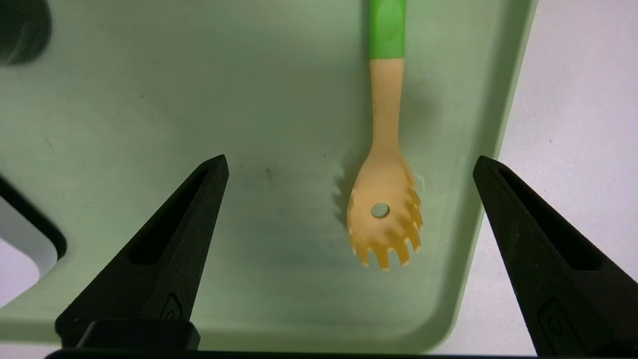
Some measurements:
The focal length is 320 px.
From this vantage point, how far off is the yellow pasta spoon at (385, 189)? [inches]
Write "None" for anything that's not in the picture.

6.3

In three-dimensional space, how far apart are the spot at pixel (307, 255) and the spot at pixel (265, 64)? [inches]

4.1

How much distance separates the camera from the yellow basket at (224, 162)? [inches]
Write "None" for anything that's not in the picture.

None

